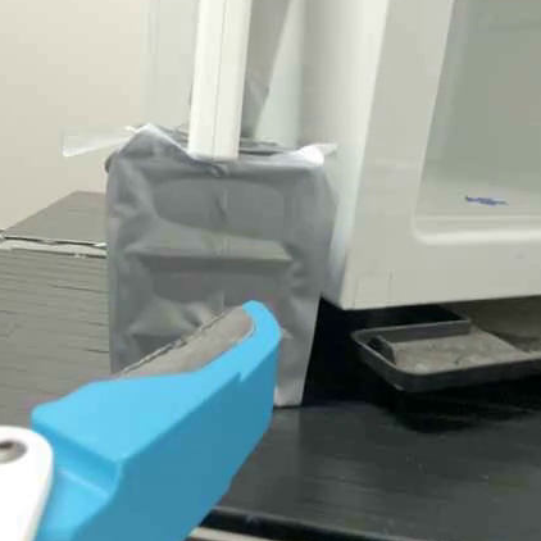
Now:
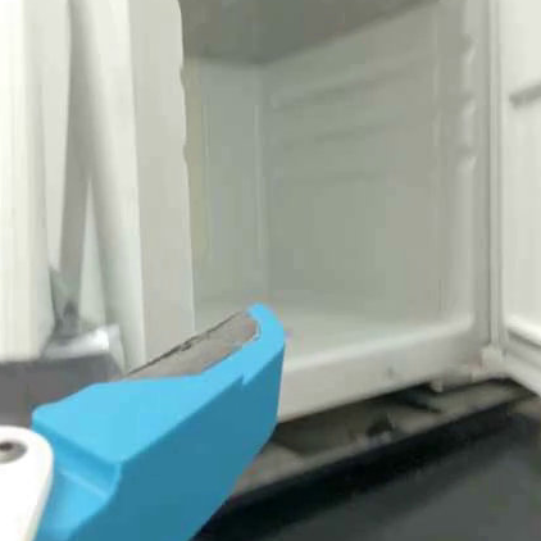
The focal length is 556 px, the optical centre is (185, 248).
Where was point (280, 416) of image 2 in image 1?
[497, 294]
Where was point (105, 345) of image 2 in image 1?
[316, 161]
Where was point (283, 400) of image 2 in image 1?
[508, 276]
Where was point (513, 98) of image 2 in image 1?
out of view
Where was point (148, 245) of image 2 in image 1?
[392, 37]
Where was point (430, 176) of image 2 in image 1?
out of view
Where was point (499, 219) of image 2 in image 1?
out of view
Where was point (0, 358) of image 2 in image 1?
[192, 155]
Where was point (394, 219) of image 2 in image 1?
out of view
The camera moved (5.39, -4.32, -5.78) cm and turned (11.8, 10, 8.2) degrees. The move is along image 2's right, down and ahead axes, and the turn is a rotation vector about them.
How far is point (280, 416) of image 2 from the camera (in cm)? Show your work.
Same point in image 1: (497, 294)
Lens distortion: small
Corrected for the turn = (497, 294) rotated by (-11.8, -10, -8.2) degrees = (398, 367)
Parallax in x = 398 - 280 = 118 px
Pixels from centre = 398 - 185 = 213 px
Depth = (focal length * move right - pixels from centre * move ahead) / parallax = (556 * 5.39 - 213 * (-5.78)) / 118 = (2996.84 - (-1231.14)) / 118 = 4227.98 / 118 = 35.8 cm
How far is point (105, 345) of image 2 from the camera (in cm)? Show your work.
Same point in image 1: (316, 161)
Lens distortion: small
Corrected for the turn = (316, 161) rotated by (-11.8, -10, -8.2) degrees = (211, 267)
Parallax in x = 211 - 105 = 106 px
Pixels from centre = 211 - 185 = 26 px
Depth = (focal length * move right - pixels from centre * move ahead) / parallax = (556 * 5.39 - 26 * (-5.78)) / 106 = (2996.84 - (-150.28)) / 106 = 3147.12 / 106 = 29.7 cm
